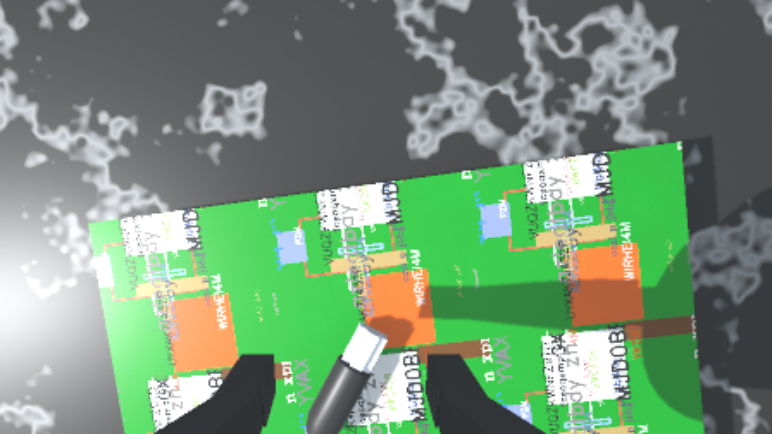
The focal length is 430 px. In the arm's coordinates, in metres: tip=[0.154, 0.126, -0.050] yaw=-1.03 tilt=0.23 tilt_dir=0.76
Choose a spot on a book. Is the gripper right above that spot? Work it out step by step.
Book: at (429, 276)
Spot straight below the gripper: (356, 335)
Offset right in the image ≈ 0.029 m
Offset up in the image ≈ 0.021 m
Image right, in the arm's axes = (cos(yaw), sin(yaw)) = (cos(-1.03), sin(-1.03)) = (0.515, -0.857)
Image up, in the arm's axes = (-sin(yaw), cos(yaw)) = (0.857, 0.515)
Move = offset right × image right + offset up × image up = 0.029 × (0.515, -0.857) + 0.021 × (0.857, 0.515) = (0.033, -0.014) m
Target = tip + move = (0.154, 0.126) + (0.033, -0.014) = (0.187, 0.112) m
Distance to move = √(0.033² + (-0.014)²) = 0.036 m
Lined up (within 0.02 m)? 0.036 ≥ 0.02, so no
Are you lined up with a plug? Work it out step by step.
Plug: at (345, 384)
Spot straight below the gripper: (356, 335)
Offset right in the image ≈ -0.004 m
Offset up in the image ≈ -0.018 m
Image right, in the arm's axes = (cos(yaw), sin(yaw)) = (cos(-1.03), sin(-1.03)) = (0.515, -0.857)
Image up, in the arm's axes = (-sin(yaw), cos(yaw)) = (0.857, 0.515)
Move = offset right × image right + offset up × image up = -0.004 × (0.515, -0.857) + (-0.018) × (0.857, 0.515) = (-0.017, -0.006) m
Target = tip + move = (0.154, 0.126) + (-0.017, -0.006) = (0.137, 0.120) m
Distance to move = √((-0.017)² + (-0.006)²) = 0.018 m
Lined up (within 0.02 m)? 0.018 < 0.02, so yes
